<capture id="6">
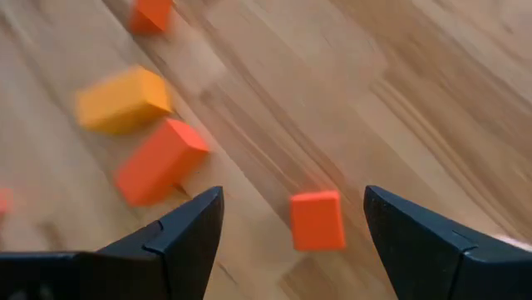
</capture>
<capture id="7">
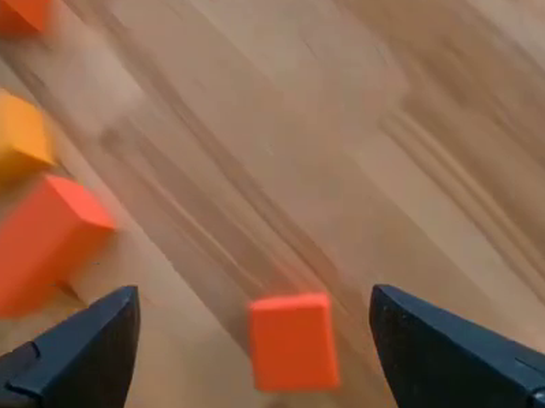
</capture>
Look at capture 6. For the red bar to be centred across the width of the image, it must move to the right.
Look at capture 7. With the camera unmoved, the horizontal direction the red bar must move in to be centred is right.
